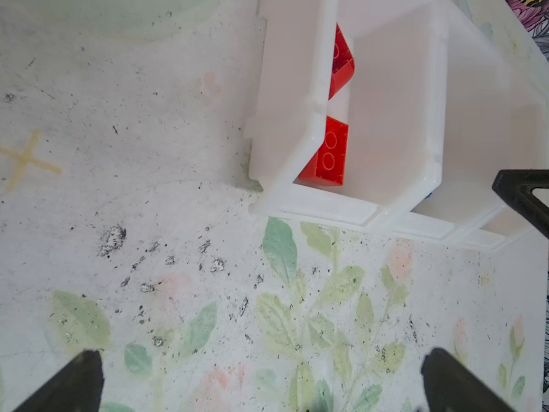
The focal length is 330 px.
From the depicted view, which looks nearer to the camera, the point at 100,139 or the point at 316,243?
the point at 100,139

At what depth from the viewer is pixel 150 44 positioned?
0.20m

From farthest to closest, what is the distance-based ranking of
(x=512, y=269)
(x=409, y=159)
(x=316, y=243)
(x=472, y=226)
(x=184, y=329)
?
(x=512, y=269)
(x=472, y=226)
(x=316, y=243)
(x=409, y=159)
(x=184, y=329)

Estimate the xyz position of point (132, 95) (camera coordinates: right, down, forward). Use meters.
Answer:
(-0.086, -0.063, 0.193)

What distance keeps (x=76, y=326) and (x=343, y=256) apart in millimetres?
210

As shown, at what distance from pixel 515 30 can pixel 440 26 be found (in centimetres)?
43.3

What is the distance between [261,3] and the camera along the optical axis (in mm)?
240

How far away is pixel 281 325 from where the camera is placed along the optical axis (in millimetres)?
261

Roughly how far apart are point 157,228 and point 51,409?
13.6 centimetres

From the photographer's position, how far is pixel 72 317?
0.18 meters

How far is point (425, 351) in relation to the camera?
381 millimetres

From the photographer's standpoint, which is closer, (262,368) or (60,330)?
(60,330)

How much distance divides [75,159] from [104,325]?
88 mm

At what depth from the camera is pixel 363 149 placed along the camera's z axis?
28.4cm

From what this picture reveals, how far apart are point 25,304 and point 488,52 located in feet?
1.30

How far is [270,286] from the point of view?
0.833ft

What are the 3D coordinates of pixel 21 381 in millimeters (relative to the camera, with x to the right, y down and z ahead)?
(-126, 81, 165)

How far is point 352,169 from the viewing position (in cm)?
29.2

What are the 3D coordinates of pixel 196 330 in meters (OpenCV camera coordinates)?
(-0.051, 0.075, 0.220)

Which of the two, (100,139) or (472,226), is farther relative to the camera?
(472,226)

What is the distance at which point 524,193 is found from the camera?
0.751ft

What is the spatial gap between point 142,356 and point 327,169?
172mm

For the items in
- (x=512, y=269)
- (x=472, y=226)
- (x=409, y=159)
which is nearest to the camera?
(x=409, y=159)
